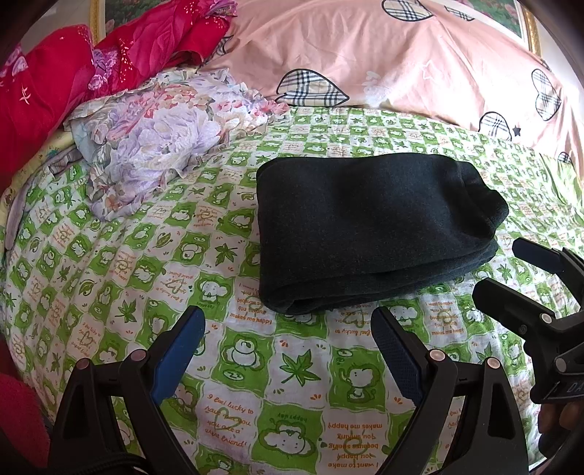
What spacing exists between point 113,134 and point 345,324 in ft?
1.40

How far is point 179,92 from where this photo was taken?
33.6 centimetres

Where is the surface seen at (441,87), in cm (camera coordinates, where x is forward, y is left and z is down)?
(35.0, -37.8, -38.7)

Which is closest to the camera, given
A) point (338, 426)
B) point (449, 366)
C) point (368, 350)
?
point (449, 366)

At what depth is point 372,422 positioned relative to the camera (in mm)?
102

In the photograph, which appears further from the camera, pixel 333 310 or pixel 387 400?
pixel 333 310

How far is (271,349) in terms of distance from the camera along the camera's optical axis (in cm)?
14.7

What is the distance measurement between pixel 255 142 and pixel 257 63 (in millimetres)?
279

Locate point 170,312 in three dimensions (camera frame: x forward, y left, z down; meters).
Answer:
(0.167, 0.099, 0.056)

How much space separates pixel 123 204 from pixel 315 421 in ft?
1.19

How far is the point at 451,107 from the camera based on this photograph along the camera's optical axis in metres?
0.38

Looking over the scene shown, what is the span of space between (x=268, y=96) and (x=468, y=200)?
51.7 cm

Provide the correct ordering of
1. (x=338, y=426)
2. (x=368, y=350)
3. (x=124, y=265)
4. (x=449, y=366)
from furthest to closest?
(x=124, y=265)
(x=368, y=350)
(x=338, y=426)
(x=449, y=366)

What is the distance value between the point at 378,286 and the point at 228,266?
5.27 inches

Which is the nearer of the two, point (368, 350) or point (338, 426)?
point (338, 426)

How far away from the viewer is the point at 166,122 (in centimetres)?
31.1

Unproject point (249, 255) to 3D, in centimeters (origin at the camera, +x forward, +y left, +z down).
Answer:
(21.5, 3.7, 1.0)

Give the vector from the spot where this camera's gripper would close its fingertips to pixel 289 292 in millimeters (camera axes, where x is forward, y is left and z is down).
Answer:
(3, -2, -7)

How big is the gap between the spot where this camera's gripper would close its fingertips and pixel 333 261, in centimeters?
3.8

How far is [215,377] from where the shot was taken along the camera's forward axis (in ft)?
0.43

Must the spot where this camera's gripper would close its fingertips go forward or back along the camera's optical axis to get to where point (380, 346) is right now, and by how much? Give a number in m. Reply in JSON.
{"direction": "back", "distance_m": 0.033}

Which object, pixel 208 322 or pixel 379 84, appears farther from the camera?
pixel 379 84

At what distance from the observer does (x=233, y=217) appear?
25.5cm

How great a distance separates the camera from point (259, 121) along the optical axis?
1.483ft

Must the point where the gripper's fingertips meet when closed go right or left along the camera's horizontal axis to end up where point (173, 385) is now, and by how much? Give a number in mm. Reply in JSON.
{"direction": "left", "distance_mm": 44}

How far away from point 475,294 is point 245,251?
0.20m

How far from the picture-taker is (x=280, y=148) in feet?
1.19
